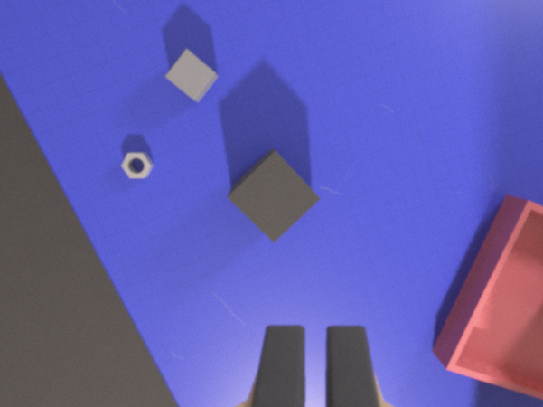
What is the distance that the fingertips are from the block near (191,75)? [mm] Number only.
264

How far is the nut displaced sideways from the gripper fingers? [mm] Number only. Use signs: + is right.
-146

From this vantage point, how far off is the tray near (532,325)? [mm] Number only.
404

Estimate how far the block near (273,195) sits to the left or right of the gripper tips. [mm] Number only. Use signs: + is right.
-31

